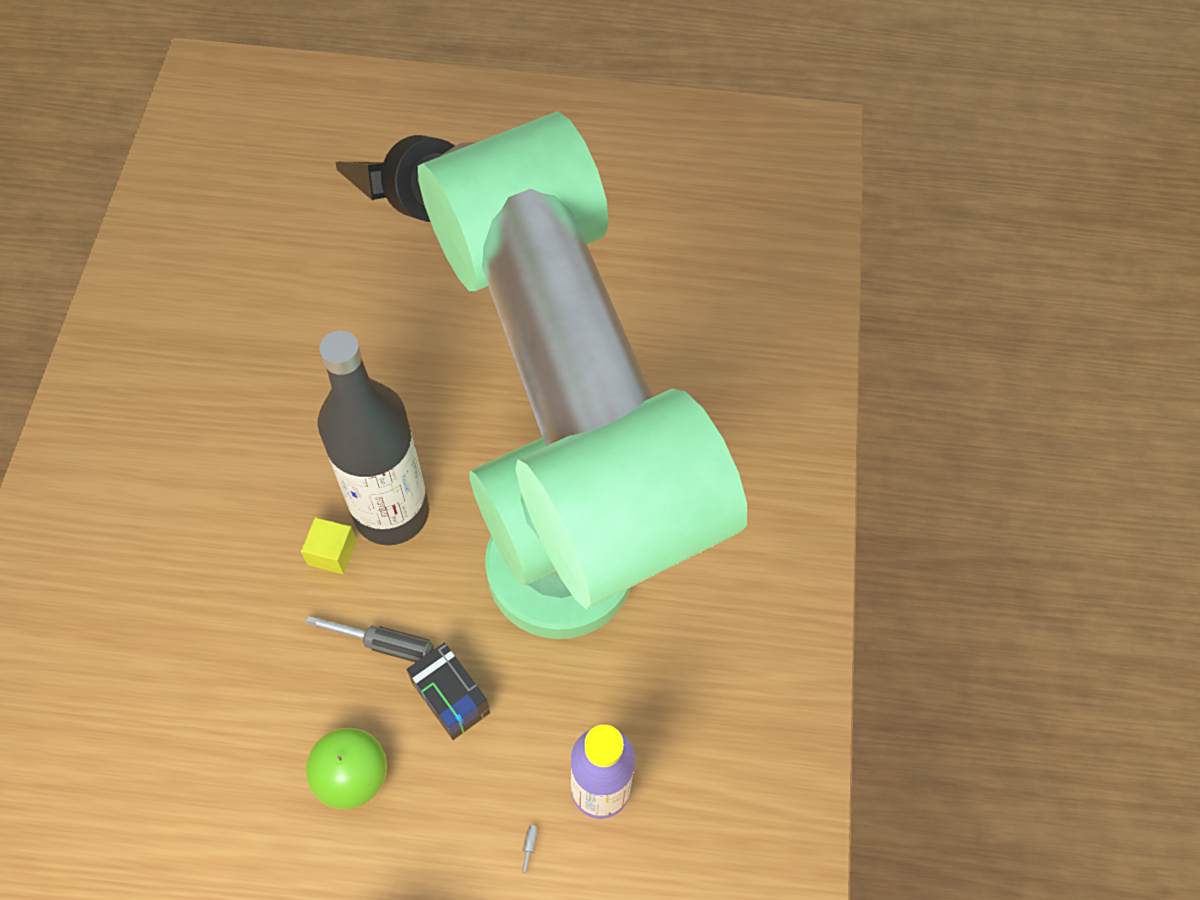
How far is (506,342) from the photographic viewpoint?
131.0 cm

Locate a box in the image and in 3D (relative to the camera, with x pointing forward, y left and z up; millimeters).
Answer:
(448,691), at (1083, 135, -214)

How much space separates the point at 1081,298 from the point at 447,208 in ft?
5.047

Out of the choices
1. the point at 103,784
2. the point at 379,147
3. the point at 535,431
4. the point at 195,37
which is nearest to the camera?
the point at 103,784

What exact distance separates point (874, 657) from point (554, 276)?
1.130 metres

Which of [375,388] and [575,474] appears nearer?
[575,474]

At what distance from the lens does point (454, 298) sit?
1335 millimetres

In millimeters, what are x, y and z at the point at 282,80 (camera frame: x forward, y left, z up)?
(1480, 385, 448)

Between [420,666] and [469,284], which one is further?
[420,666]

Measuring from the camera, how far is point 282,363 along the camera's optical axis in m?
1.293

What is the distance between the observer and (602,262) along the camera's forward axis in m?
1.361

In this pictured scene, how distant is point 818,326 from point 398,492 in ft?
1.653

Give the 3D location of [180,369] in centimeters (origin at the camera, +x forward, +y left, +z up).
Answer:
(128.7, 44.3, 8.5)

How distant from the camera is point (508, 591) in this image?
3.740ft

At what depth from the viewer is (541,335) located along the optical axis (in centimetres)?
85.4

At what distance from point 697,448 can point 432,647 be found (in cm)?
46.1

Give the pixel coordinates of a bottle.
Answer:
(370, 447)

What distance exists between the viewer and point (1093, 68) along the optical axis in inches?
94.08

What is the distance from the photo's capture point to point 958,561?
6.221ft
